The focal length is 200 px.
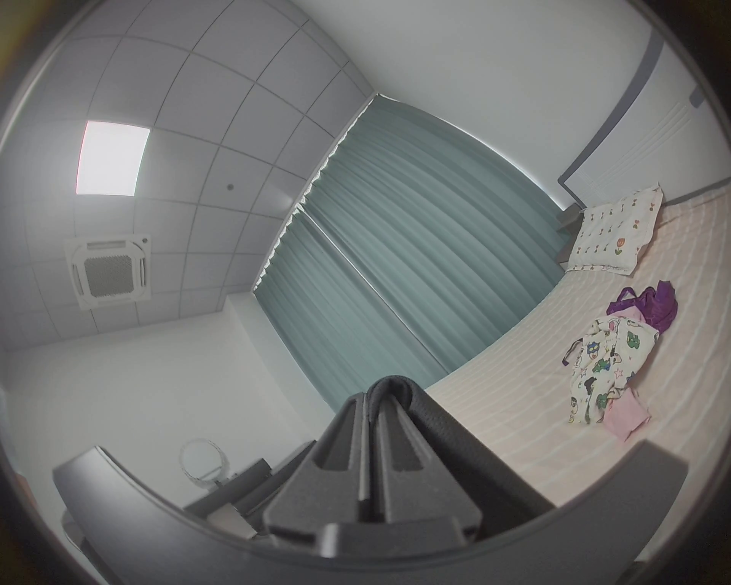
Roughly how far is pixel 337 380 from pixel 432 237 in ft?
6.472

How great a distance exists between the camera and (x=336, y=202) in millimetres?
2084

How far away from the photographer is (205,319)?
8.061 feet

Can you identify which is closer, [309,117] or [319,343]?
[309,117]

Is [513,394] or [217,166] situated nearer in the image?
[513,394]

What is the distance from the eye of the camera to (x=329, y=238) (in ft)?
7.081

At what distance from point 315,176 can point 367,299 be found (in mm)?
1635

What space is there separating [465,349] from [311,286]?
1819 millimetres

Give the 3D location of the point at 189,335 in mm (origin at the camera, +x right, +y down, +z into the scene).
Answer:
(-2458, 589, 2132)

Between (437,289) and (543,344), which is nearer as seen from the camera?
(543,344)

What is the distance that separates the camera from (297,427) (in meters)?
2.081

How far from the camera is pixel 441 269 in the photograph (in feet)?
5.407

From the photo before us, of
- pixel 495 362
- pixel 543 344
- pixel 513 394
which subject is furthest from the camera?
pixel 495 362

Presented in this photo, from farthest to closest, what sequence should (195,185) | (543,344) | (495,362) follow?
(195,185) → (495,362) → (543,344)

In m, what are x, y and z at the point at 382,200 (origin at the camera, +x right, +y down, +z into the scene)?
(0.171, -0.914, 1.827)

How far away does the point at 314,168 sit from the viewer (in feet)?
6.923

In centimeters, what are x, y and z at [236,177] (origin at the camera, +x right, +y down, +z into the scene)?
(-126.8, -113.9, 154.5)

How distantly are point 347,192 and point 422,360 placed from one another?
1.906m

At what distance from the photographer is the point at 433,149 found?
1522 mm

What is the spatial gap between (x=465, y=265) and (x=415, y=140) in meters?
1.300

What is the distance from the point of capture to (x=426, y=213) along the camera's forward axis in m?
1.648

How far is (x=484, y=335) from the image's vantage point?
1.523m

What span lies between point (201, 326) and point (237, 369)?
0.866 m
